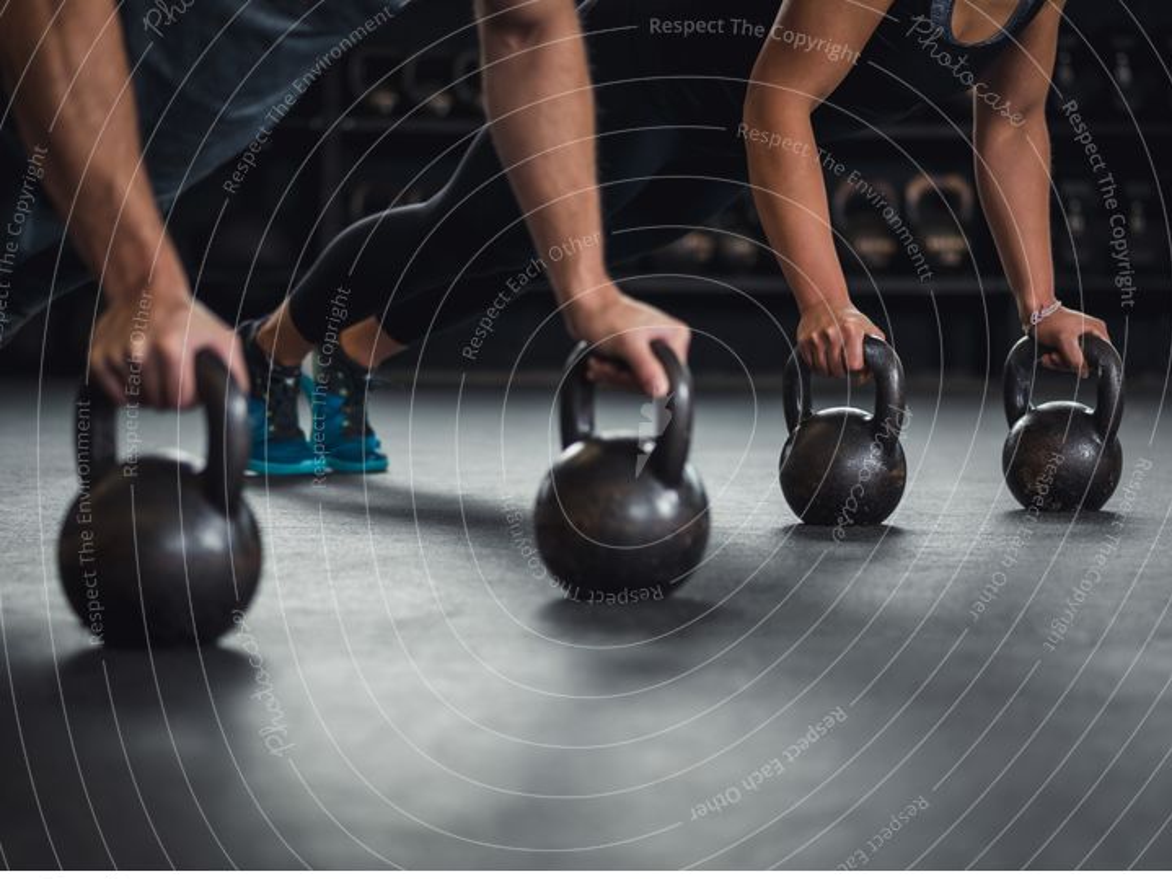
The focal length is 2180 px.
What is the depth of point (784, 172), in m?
2.60
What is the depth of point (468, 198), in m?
2.77
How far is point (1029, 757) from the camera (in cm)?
171.0
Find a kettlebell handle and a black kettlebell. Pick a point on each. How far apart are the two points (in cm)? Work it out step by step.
Kettlebell handle: pixel (219, 432), depth ~ 188.1 cm
Black kettlebell: pixel (160, 529), depth ~ 191.2 cm
Difference in the image plane ~ 10.2 cm
Depth difference = 191.2 - 188.1 = 3.1 cm
Distance = sqrt(difference in the image plane**2 + depth difference**2) = sqrt(10.2**2 + 3.1**2) = 10.7 cm
